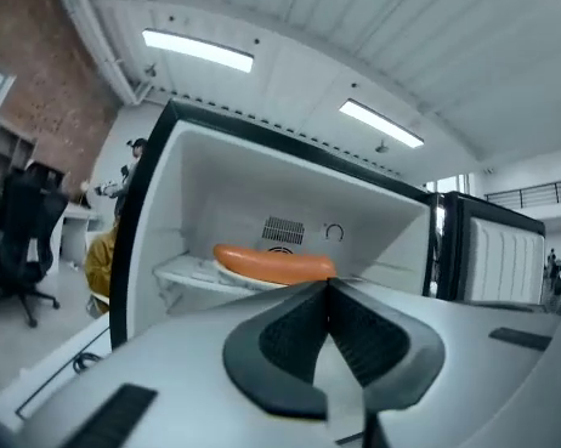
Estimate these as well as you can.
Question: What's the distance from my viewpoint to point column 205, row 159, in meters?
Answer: about 0.221m

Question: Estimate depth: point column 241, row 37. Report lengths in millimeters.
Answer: about 1324mm

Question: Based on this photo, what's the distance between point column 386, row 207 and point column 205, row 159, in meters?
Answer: about 0.274m

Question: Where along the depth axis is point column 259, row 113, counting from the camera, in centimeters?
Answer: about 271.8cm

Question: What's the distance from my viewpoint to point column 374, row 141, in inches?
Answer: about 103.3in

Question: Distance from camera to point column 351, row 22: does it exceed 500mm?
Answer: yep

